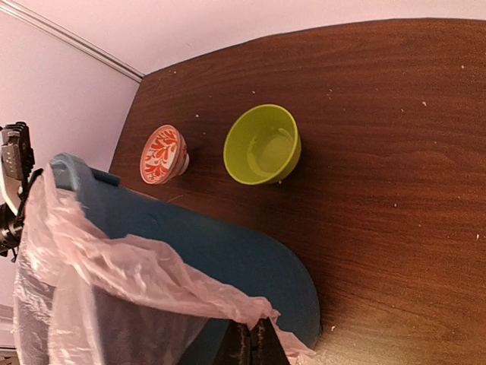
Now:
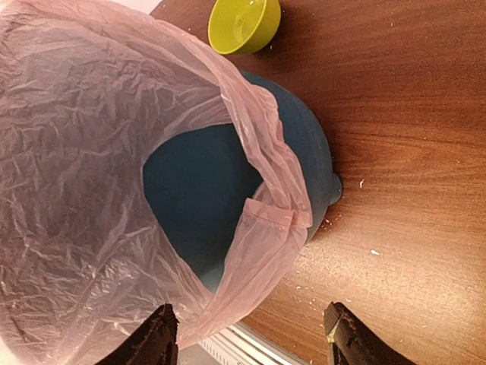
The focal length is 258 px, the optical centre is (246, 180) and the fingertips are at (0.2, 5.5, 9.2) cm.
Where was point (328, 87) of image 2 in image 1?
[325, 243]
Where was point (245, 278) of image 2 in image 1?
out of view
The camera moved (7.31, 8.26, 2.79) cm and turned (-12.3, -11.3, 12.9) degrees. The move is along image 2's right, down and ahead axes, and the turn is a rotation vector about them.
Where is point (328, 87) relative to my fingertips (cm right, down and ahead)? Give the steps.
Match in image 1: (325, 243)
Lens distortion: too large to triangulate
Estimated depth ≈ 25.2 cm
Right of the camera ≈ 8.6 cm
Down from the camera ≈ -9.9 cm
From the fingertips = (right, down, depth) - fingertips = (8.6, -9.9, 25.2) - (0.2, 5.5, 9.2) = (8.4, -15.4, 16.0) cm
If I closed now, would that point be between the fingertips? no
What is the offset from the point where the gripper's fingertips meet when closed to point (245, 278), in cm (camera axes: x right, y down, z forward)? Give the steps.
Match in image 1: out of view, so can't triangulate
Estimated depth ≈ 12.2 cm
Right of the camera ≈ -0.1 cm
Down from the camera ≈ 4.8 cm
From the fingertips = (right, down, depth) - fingertips = (-0.1, 4.8, 12.2) - (0.2, 5.5, 9.2) = (-0.3, -0.7, 3.0) cm
If I closed now, would that point be between the fingertips? no
